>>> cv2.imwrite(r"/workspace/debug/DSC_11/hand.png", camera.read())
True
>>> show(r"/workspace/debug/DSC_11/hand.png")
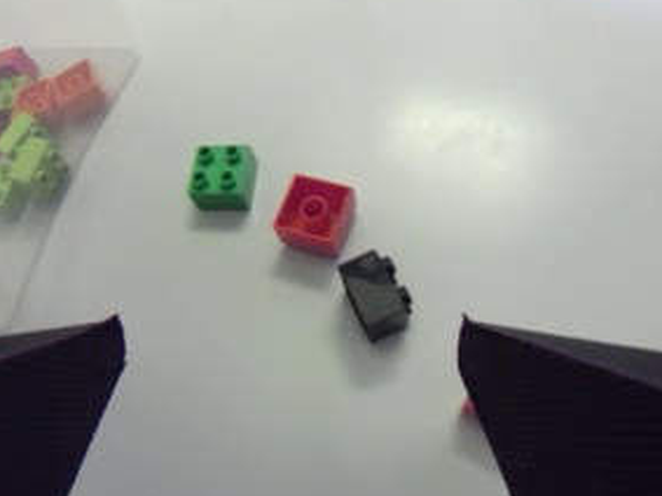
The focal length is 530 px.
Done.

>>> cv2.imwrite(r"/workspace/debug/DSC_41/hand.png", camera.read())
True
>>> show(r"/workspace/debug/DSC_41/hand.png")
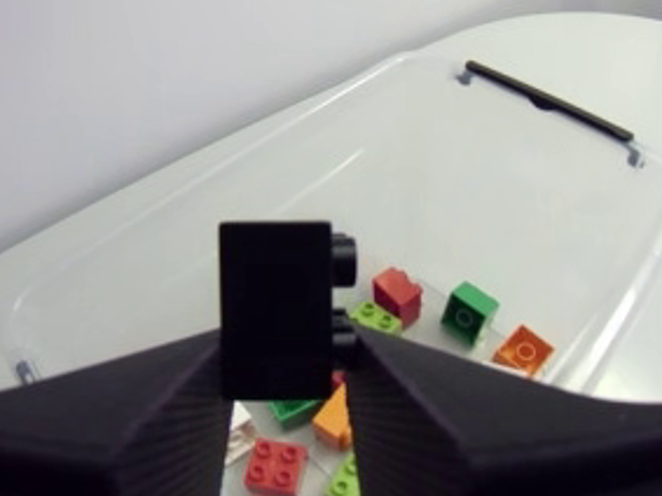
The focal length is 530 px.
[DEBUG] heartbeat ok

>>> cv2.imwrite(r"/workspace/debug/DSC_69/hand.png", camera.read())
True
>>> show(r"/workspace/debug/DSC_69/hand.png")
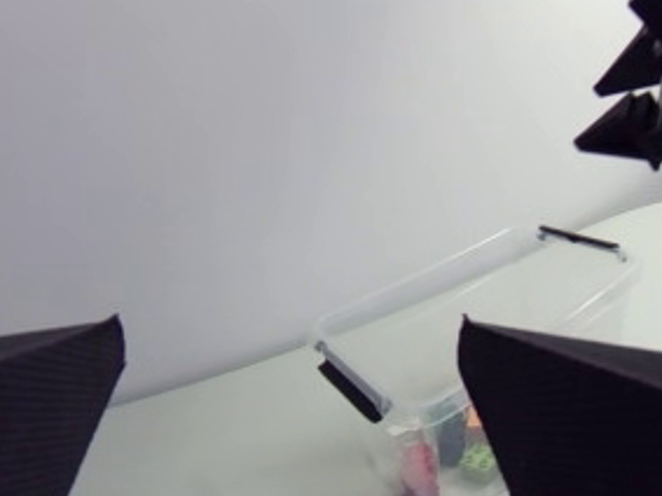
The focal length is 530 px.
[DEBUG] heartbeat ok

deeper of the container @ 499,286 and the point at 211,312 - the point at 211,312
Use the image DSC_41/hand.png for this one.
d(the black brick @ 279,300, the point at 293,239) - 1.2 centimetres
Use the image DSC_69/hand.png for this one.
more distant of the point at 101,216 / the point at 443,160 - the point at 443,160
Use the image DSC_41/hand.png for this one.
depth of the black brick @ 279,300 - 9.8 centimetres
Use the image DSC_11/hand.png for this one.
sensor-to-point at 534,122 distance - 28.6 centimetres
